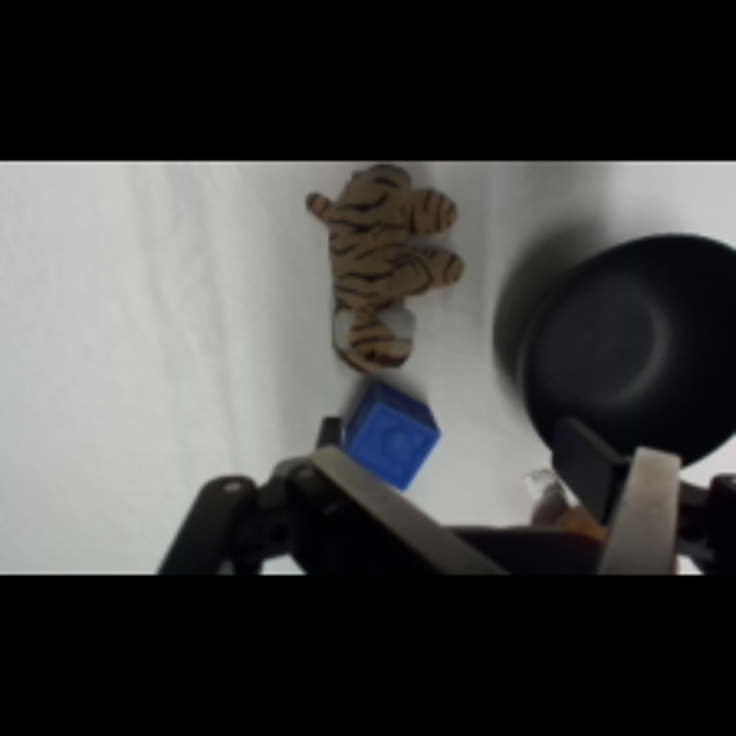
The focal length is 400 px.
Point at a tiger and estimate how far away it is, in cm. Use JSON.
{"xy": [382, 264], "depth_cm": 24.7}
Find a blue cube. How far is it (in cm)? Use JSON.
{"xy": [392, 435], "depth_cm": 28.8}
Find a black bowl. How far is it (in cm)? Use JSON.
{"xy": [642, 353], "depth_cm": 32.7}
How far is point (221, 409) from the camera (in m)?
0.34
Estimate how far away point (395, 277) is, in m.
0.25
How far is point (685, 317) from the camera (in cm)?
30.8
